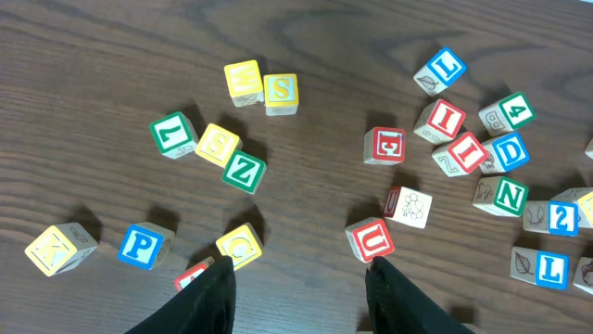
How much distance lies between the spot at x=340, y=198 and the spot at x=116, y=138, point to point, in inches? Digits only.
8.8
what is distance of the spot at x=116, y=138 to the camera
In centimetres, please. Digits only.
28.5
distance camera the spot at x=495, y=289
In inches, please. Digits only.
11.6
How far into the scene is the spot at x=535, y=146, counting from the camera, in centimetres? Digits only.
31.5
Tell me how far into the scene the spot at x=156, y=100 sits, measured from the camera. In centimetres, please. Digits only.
29.2
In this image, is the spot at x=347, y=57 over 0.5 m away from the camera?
no
